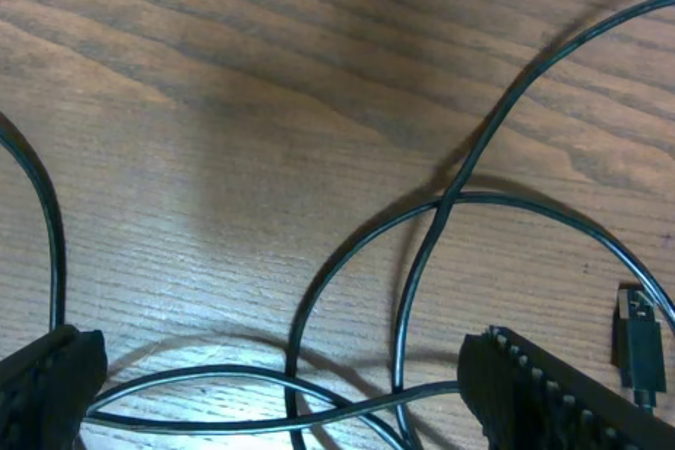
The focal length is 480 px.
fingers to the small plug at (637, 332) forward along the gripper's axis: 8 cm.
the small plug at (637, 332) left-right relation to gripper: Right.
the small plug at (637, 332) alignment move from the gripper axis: 15 cm to the right, 7 cm down.
